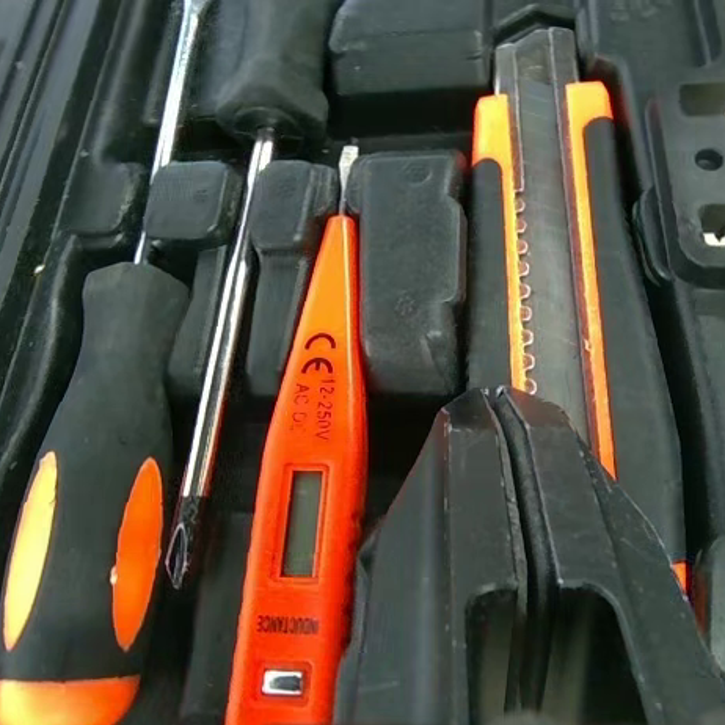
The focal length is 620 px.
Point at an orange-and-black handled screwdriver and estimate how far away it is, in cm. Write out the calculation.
Position in the image: (77, 550)
Edge pixels: (29, 482), (163, 500)
Span in the image = √((163 − 29)² + (500 − 482)²) = 135 px
True span ≈ 2.2 cm
Distance = focal length × true span / span in the image = 620 × 2.2 / 135 = 10.1 cm
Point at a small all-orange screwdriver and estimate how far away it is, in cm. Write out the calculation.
Position in the image: (309, 518)
Edge pixels: (261, 473), (364, 486)
Span in the image = √((364 − 261)² + (486 − 473)²) = 104 px
True span ≈ 1.7 cm
Distance = focal length × true span / span in the image = 620 × 1.7 / 104 = 10.1 cm
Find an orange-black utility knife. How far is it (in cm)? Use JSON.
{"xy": [546, 234], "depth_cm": 11.6}
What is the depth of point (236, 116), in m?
0.134
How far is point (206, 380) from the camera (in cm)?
11.5
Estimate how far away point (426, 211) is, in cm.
11.8
